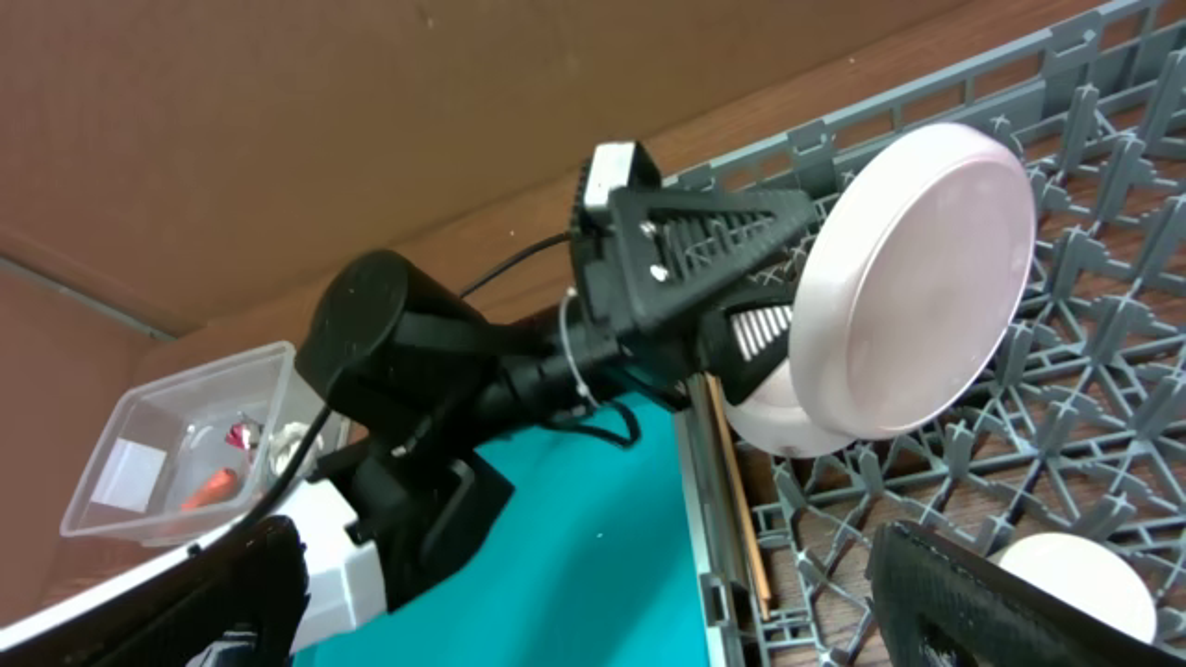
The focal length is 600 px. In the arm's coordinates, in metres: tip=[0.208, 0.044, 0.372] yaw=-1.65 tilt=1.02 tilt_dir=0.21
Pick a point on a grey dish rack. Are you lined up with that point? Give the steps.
Grey dish rack: pixel (1057, 445)
Spot straight below the gripper: (833, 649)
Gap right in the image ≈ 0.153 m
Gap up in the image ≈ 0.105 m
Image right, in the arm's axes = (cos(yaw), sin(yaw)) = (cos(-1.65), sin(-1.65)) = (-0.079, -0.997)
Image up, in the arm's axes = (-sin(yaw), cos(yaw)) = (0.997, -0.079)
Move = gap right × image right + gap up × image up = 0.153 × (-0.079, -0.997) + 0.105 × (0.997, -0.079) = (0.093, -0.161) m
Target = tip + move = (0.208, 0.044) + (0.093, -0.161) = (0.301, -0.117) m
Length of the move = √(0.093² + (-0.161)²) = 0.186 m
Lined up (within 0.02 m)? 0.186 ≥ 0.02, so no
